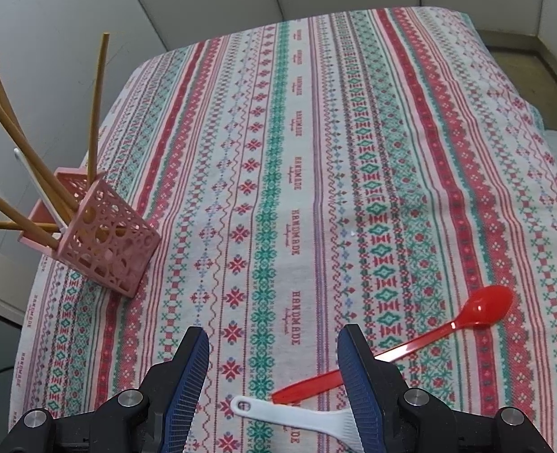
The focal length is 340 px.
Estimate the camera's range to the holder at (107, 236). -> 24.2 cm
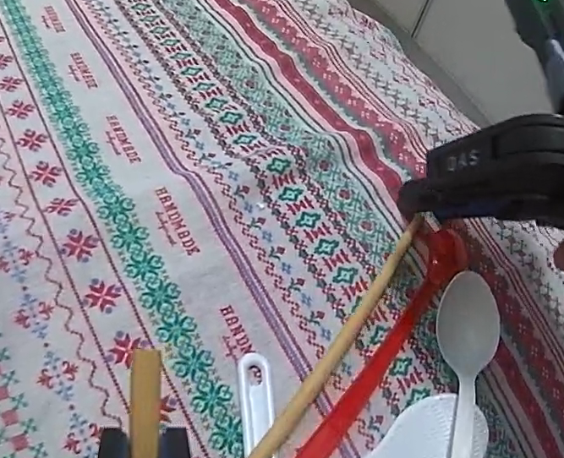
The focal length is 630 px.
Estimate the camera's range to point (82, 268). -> 22.8 cm
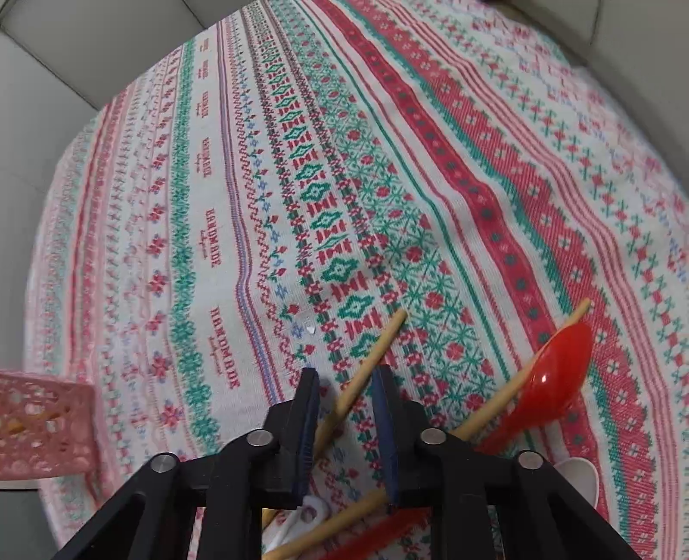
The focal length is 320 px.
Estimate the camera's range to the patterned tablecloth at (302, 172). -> 16.5 cm
